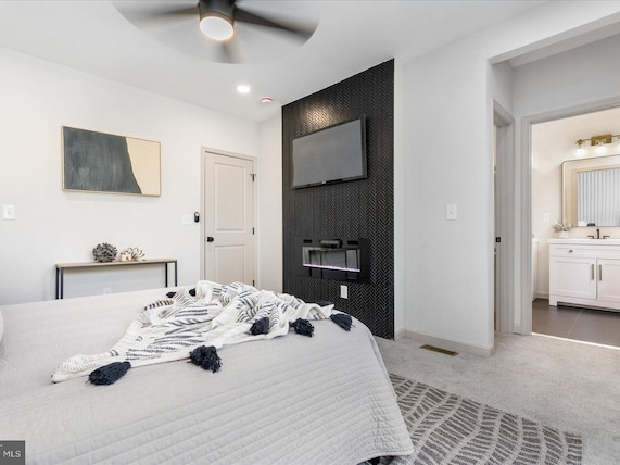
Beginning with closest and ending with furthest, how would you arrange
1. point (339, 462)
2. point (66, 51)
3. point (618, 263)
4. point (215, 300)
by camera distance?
point (339, 462) < point (215, 300) < point (66, 51) < point (618, 263)

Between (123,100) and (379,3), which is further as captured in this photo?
(123,100)

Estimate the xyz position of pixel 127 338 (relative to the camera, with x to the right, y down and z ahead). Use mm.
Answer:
(-642, 372, 1126)

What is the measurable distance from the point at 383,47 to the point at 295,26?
1.29m

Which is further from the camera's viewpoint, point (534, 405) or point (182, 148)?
point (182, 148)

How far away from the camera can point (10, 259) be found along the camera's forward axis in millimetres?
2716

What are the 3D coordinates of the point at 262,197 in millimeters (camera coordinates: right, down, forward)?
(-678, -498, 4590)

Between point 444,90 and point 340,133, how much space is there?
1018 mm

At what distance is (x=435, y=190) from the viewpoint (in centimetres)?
292

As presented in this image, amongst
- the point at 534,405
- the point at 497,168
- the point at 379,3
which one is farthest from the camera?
the point at 497,168

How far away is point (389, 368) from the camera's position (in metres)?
2.37

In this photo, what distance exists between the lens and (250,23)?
6.04 feet

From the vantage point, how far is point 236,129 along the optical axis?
4.40 meters

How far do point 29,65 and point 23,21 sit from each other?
0.61m

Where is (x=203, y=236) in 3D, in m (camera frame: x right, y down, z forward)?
(-1.33, 0.05, 4.03)

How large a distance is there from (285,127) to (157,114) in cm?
149

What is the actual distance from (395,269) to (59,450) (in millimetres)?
2723

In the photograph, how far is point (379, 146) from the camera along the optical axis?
3.12m

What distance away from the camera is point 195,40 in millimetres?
1945

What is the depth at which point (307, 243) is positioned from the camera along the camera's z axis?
382 centimetres

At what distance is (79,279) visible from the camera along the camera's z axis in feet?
10.1

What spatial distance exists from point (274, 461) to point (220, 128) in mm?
4009
